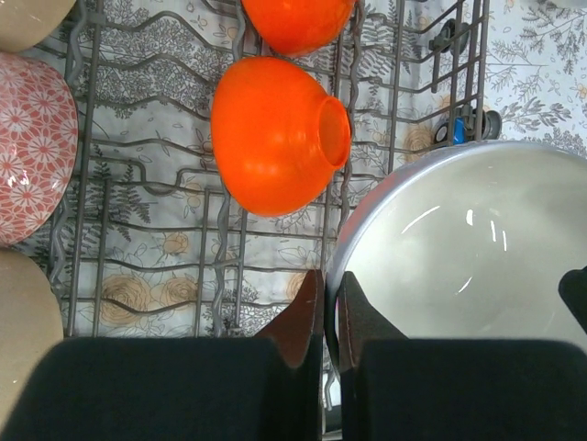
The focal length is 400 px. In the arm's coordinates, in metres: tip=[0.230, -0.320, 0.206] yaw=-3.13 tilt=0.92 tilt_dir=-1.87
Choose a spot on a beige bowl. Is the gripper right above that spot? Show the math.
Beige bowl: at (5, 316)
Spot straight below the gripper: (252, 244)
Error right in the image ≈ -0.140 m
Error up in the image ≈ -0.030 m
Image right, in the arm's axes = (cos(yaw), sin(yaw)) = (cos(-3.13), sin(-3.13)) = (-1.000, -0.012)
Image up, in the arm's axes = (-sin(yaw), cos(yaw)) = (0.012, -1.000)
Move = error right * image right + error up * image up = -0.140 * (-1.000, -0.012) + (-0.030) * (0.012, -1.000) = (0.140, 0.032) m
Goal = tip + move = (0.230, -0.320) + (0.140, 0.032) = (0.370, -0.288) m
Distance to move = sqrt(0.140^2 + 0.032^2) = 0.144 m
Lined up (within 0.02 m)? 0.144 >= 0.02, so no
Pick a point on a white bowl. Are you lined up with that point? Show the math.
White bowl: at (500, 213)
Spot straight below the gripper: (252, 244)
Error right in the image ≈ 0.072 m
Error up in the image ≈ 0.023 m
Image right, in the arm's axes = (cos(yaw), sin(yaw)) = (cos(-3.13), sin(-3.13)) = (-1.000, -0.012)
Image up, in the arm's axes = (-sin(yaw), cos(yaw)) = (0.012, -1.000)
Move = error right * image right + error up * image up = 0.072 * (-1.000, -0.012) + 0.023 * (0.012, -1.000) = (-0.072, -0.024) m
Goal = tip + move = (0.230, -0.320) + (-0.072, -0.024) = (0.158, -0.344) m
Distance to move = sqrt((-0.072)^2 + (-0.024)^2) = 0.076 m
Lined up (within 0.02 m)? 0.076 >= 0.02, so no
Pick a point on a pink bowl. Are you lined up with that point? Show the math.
Pink bowl: at (14, 112)
Spot straight below the gripper: (252, 244)
Error right in the image ≈ -0.133 m
Error up in the image ≈ 0.075 m
Image right, in the arm's axes = (cos(yaw), sin(yaw)) = (cos(-3.13), sin(-3.13)) = (-1.000, -0.012)
Image up, in the arm's axes = (-sin(yaw), cos(yaw)) = (0.012, -1.000)
Move = error right * image right + error up * image up = -0.133 * (-1.000, -0.012) + 0.075 * (0.012, -1.000) = (0.134, -0.073) m
Goal = tip + move = (0.230, -0.320) + (0.134, -0.073) = (0.364, -0.393) m
Distance to move = sqrt(0.134^2 + (-0.073)^2) = 0.153 m
Lined up (within 0.02 m)? 0.153 >= 0.02, so no
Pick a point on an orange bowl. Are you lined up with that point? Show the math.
Orange bowl: at (278, 123)
Spot straight below the gripper: (252, 244)
Error right in the image ≈ 0.001 m
Error up in the image ≈ 0.079 m
Image right, in the arm's axes = (cos(yaw), sin(yaw)) = (cos(-3.13), sin(-3.13)) = (-1.000, -0.012)
Image up, in the arm's axes = (-sin(yaw), cos(yaw)) = (0.012, -1.000)
Move = error right * image right + error up * image up = 0.001 * (-1.000, -0.012) + 0.079 * (0.012, -1.000) = (0.000, -0.079) m
Goal = tip + move = (0.230, -0.320) + (0.000, -0.079) = (0.230, -0.399) m
Distance to move = sqrt(0.000^2 + (-0.079)^2) = 0.079 m
Lined up (within 0.02 m)? 0.079 >= 0.02, so no
